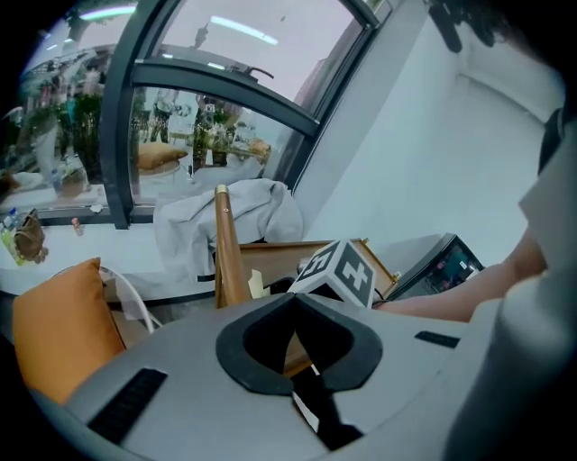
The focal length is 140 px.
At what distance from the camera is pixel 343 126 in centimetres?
53.9

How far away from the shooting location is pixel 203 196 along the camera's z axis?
1.897ft

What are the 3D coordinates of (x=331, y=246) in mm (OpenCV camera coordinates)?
(49, 21, 160)

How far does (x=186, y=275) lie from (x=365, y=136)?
0.96 metres

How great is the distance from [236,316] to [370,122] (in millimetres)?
733

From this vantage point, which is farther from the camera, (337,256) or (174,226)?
(174,226)

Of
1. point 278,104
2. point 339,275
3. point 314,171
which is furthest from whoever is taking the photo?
point 314,171

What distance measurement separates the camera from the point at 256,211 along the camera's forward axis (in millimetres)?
606

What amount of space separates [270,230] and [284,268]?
0.860ft

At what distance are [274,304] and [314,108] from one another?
0.85m

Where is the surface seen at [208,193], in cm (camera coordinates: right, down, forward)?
(-38.6, -17.1, 57.8)

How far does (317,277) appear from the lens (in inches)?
4.45

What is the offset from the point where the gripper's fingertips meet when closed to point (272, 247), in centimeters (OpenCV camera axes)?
(-5.7, -0.3, 26.3)

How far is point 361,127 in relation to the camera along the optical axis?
1.563 ft

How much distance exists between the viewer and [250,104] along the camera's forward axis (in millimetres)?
427

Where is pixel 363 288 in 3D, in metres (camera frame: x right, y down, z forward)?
(0.073, 0.059, 0.119)

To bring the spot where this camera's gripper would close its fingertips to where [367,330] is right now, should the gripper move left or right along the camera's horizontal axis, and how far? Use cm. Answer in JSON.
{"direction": "right", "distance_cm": 3.0}

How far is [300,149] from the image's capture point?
736 millimetres

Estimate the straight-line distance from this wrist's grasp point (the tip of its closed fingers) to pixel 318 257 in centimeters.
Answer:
5.9

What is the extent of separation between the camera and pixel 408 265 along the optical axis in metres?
1.09

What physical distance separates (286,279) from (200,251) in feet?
1.38

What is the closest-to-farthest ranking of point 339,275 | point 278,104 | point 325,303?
point 325,303
point 339,275
point 278,104

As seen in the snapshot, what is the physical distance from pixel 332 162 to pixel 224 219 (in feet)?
2.01

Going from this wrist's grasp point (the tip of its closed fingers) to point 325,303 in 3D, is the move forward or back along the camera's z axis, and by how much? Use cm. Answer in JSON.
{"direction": "back", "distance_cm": 2.6}

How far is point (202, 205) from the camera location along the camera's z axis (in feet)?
1.88

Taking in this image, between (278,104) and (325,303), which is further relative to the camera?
(278,104)

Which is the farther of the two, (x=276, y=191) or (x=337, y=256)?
(x=276, y=191)
